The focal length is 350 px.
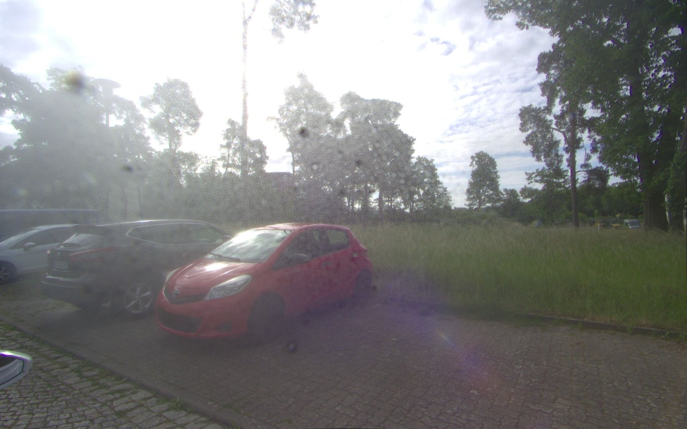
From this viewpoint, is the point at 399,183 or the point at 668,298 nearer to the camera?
the point at 668,298

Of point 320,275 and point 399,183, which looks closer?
point 320,275

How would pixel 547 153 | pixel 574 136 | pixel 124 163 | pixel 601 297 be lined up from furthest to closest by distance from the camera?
1. pixel 124 163
2. pixel 547 153
3. pixel 574 136
4. pixel 601 297

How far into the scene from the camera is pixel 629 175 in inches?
895

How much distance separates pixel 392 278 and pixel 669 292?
4.73 m

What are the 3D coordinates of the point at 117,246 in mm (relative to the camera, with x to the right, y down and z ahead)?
(-3545, 382, 5503)

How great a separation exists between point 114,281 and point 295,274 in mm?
2894

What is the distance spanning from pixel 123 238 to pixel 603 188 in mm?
41829

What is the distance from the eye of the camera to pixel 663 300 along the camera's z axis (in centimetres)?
523

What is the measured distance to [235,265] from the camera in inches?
183

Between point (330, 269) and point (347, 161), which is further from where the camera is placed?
point (347, 161)

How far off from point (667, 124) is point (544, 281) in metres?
24.0

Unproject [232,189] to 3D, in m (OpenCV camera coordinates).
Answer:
(-22.95, -6.29, 72.29)

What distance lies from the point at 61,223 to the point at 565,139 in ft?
149

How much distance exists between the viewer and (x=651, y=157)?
21.7 metres

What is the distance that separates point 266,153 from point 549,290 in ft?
231

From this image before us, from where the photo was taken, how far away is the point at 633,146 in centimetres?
2231

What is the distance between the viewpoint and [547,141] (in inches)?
1640

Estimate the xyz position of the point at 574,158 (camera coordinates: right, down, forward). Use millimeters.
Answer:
(24386, -6366, 37185)

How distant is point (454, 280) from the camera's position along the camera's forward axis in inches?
266

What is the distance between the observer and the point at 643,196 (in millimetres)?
22532

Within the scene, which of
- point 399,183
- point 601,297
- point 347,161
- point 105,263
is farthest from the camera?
point 347,161

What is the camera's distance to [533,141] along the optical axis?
137 feet
